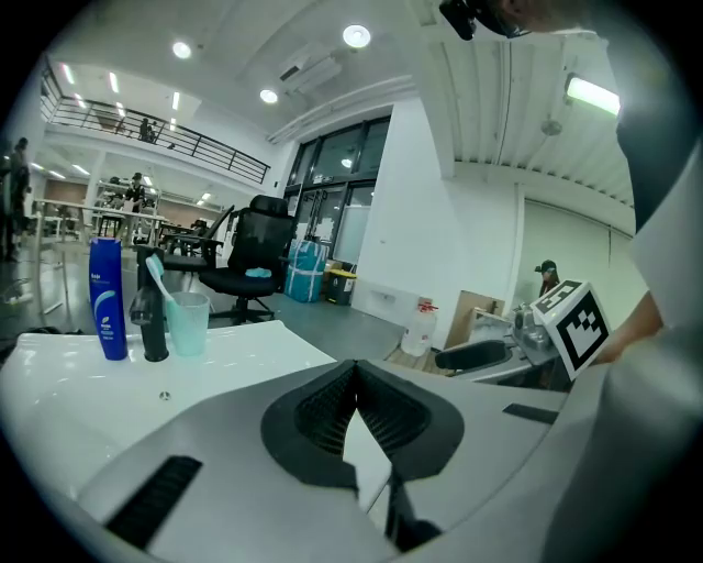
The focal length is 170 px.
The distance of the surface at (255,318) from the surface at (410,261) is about 6.9 feet.
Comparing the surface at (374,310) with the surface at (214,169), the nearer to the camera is the surface at (374,310).
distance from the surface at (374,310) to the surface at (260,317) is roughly 5.2 feet
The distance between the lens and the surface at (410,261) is 7.8 feet.
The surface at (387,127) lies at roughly 9.9 feet from the camera.
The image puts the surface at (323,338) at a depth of 4.7 feet.
